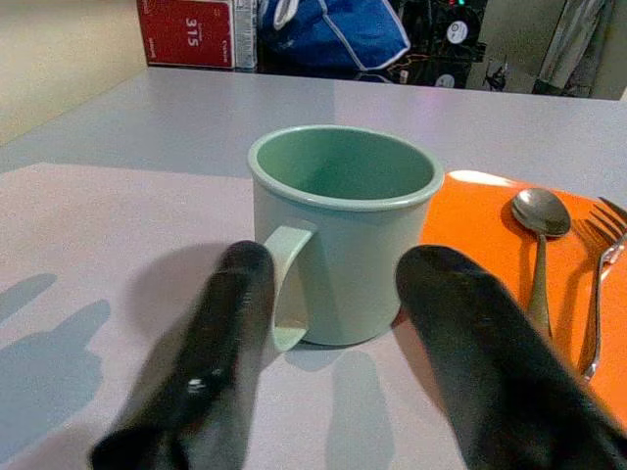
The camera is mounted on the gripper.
**Question:** Tell me the distance from the viewpoint to the spot at x=416, y=272. In cm, please.
**Answer:** 9.6 centimetres

**Question:** Tell me the distance from the viewpoint to the spot at x=50, y=106. In cm, please.
**Answer:** 46.6 centimetres

**Question:** Tell me the distance from the viewpoint to the spot at x=377, y=265. In cm, please.
**Answer:** 15.7 centimetres

**Question:** Tell me the distance from the viewpoint to the spot at x=620, y=242. In cm, please.
**Answer:** 24.3 centimetres

**Question:** Tell me the distance from the viewpoint to the spot at x=17, y=86. In cm, please.
**Answer:** 41.8 centimetres

